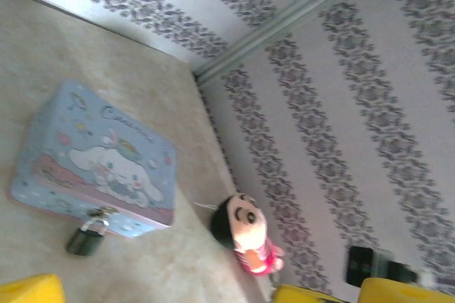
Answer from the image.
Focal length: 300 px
If the image were flipped only top to bottom, which side of the doll would the padlock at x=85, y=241 be on, right or left?
Answer: Left.
Which side of the doll is its far side from the gripper, right or left, as the camera sees it?
Answer: Right.
First claim: the doll is closer to the camera than the padlock. Second claim: the padlock is closer to the camera than the doll. Which should be accepted, the first claim or the second claim?
Answer: The second claim.
In photo terms, if a rope tied to the padlock is pulled rightwards, does the padlock move away from the centre or toward the centre?
Answer: Toward the centre.
If the gripper always grabs whichever remaining object is closest to the camera, would it grab the doll earlier than the padlock?
Answer: No.
